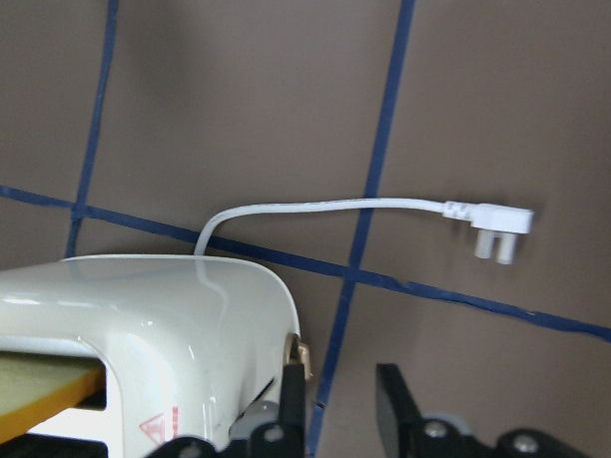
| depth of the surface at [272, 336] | 29.3 centimeters. |
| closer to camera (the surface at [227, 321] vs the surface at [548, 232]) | The surface at [227, 321]. |
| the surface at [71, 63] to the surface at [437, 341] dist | 38.2 centimeters. |
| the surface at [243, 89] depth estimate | 37.0 centimeters. |
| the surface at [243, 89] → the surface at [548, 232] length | 25.3 centimeters. |
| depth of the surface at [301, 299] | 36.6 centimeters. |
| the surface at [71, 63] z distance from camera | 40.1 centimeters. |
